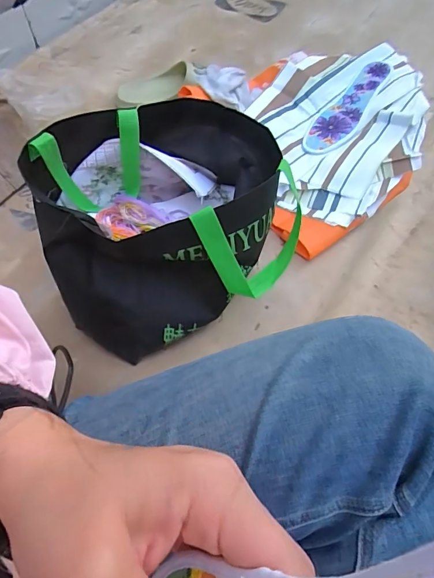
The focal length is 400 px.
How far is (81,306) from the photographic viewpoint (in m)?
0.49

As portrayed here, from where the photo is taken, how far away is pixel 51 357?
0.928ft

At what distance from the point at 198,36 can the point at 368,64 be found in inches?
16.38

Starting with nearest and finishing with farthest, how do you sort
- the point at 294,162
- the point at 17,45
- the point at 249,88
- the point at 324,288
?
the point at 324,288 < the point at 294,162 < the point at 249,88 < the point at 17,45

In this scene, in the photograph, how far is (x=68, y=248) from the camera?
0.45m

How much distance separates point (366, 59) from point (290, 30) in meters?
0.31

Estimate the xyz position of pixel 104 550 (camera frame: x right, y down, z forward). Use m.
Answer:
(-0.034, 0.079, 0.121)

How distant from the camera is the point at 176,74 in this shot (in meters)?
0.78

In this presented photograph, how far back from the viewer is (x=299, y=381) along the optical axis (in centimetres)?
28.9

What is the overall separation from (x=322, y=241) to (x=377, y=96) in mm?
303

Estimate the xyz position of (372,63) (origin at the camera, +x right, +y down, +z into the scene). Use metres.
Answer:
(0.288, -0.418, 0.740)

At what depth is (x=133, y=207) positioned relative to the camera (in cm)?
48.8

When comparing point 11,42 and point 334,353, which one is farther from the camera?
point 11,42

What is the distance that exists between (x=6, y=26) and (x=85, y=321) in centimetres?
70.8

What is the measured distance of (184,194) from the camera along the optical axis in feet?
1.88

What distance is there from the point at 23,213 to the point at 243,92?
1.471 ft

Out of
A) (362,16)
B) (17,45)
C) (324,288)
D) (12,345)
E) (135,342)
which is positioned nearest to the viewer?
(12,345)

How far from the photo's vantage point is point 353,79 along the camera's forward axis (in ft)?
2.38

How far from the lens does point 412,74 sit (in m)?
0.72

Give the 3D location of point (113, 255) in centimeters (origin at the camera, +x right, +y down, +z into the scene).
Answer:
(-11.3, -3.6, 43.9)

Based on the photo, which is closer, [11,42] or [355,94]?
[355,94]

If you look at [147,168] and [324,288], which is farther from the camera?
[324,288]
